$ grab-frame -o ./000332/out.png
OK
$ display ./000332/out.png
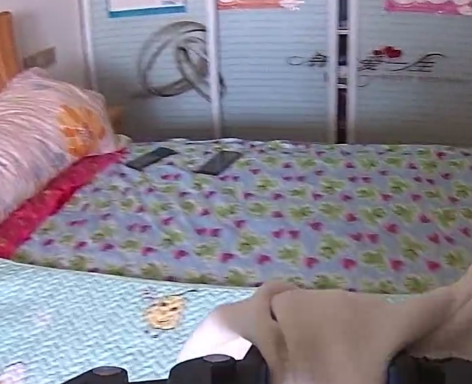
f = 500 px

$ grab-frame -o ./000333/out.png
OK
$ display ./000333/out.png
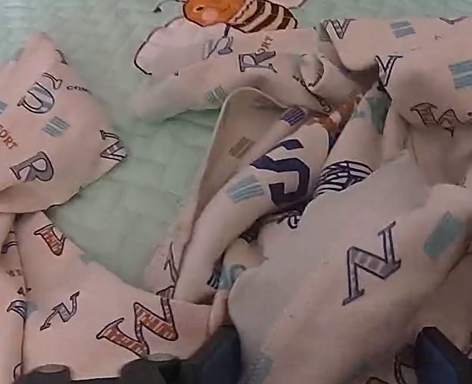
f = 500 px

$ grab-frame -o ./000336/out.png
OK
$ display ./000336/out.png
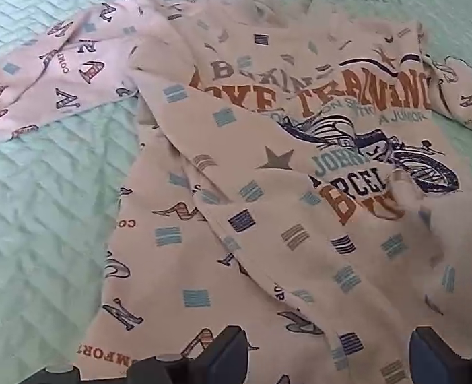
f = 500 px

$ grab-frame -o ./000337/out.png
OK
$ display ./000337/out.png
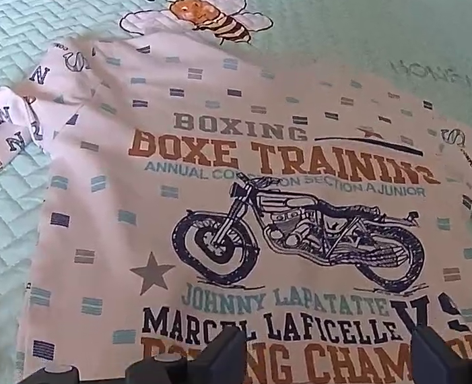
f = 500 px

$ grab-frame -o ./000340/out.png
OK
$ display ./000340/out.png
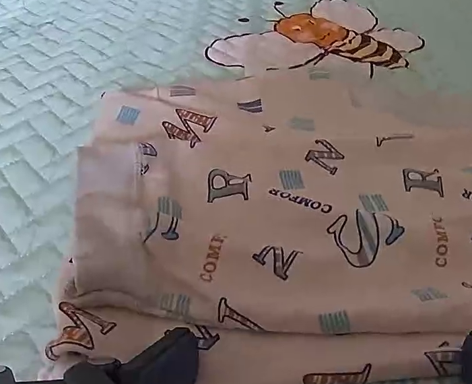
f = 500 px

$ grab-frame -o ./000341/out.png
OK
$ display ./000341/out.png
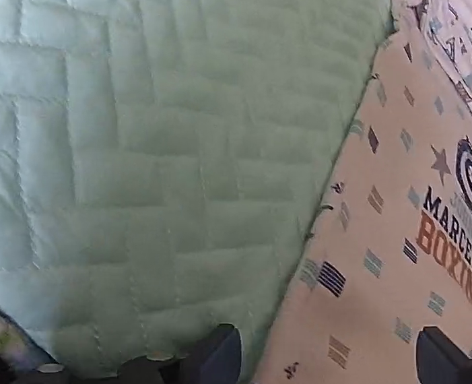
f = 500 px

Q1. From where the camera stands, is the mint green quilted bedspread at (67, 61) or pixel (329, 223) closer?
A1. The mint green quilted bedspread at (67, 61).

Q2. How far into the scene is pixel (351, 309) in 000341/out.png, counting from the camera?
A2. Around 19 cm.

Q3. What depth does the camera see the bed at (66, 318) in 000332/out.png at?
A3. Around 92 cm.

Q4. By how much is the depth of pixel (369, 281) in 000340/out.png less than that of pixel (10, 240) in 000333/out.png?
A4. 5 cm.

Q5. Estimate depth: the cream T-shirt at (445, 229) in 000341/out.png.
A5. Around 27 cm.

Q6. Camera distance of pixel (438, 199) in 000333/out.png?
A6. Around 14 cm.

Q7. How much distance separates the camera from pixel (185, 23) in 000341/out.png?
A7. Around 18 cm.

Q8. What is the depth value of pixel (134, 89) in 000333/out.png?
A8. Around 29 cm.

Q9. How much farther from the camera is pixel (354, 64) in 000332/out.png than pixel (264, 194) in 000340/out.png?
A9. 206 cm.

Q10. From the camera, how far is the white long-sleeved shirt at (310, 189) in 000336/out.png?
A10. Around 30 cm.

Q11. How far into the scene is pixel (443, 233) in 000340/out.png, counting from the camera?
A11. Around 19 cm.

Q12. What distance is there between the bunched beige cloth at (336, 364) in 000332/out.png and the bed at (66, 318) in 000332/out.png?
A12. Around 89 cm.

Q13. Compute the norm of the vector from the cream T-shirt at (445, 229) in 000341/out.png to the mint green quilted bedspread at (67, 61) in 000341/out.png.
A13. Around 23 cm.

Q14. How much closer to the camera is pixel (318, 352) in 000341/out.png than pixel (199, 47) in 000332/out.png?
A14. 224 cm.

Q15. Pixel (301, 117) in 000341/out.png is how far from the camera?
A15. Around 21 cm.

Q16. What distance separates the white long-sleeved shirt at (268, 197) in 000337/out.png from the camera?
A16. Around 36 cm.

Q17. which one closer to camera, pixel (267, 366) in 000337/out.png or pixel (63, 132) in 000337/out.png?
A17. Pixel (267, 366) in 000337/out.png.

